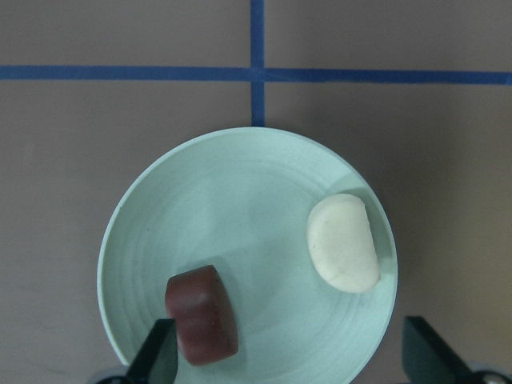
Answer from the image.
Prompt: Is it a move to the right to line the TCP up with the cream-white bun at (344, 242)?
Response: yes

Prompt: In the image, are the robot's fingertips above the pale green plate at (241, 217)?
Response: no

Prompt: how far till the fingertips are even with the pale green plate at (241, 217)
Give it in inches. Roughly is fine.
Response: 4 inches

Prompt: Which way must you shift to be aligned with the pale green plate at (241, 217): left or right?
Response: left

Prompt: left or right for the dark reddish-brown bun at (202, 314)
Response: left

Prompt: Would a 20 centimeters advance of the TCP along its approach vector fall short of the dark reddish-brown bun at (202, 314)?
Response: no

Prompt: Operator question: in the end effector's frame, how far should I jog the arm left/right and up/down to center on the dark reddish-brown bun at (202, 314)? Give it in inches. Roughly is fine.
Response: left 2 inches, down 1 inch

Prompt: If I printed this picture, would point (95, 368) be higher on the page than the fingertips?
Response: no

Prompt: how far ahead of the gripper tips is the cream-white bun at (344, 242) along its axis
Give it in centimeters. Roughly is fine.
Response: 8 centimeters

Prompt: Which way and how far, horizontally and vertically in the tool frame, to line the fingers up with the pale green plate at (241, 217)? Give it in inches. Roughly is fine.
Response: left 1 inch, up 1 inch

